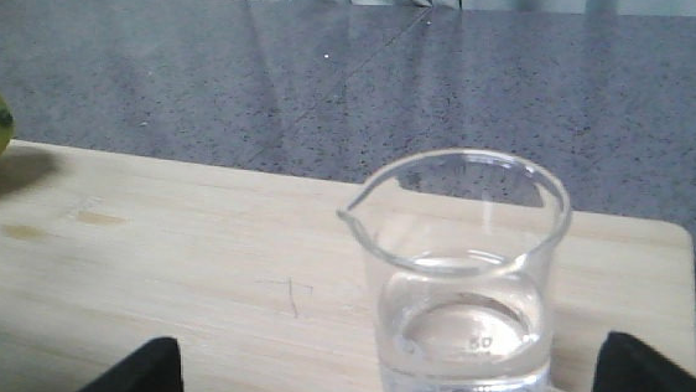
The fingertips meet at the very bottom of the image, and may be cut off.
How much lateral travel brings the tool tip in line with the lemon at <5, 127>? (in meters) Left 0.173 m
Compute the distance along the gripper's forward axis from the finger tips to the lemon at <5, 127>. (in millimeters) 173 mm
